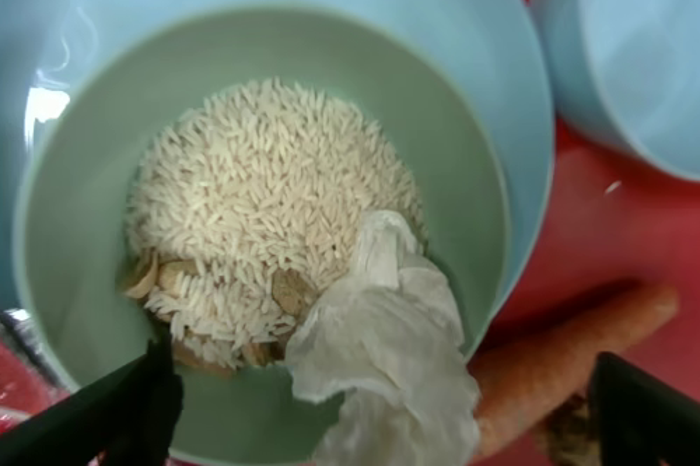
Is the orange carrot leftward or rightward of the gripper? Right.
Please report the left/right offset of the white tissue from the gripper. 0.2 centimetres left.
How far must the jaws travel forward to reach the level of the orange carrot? 5.6 centimetres.
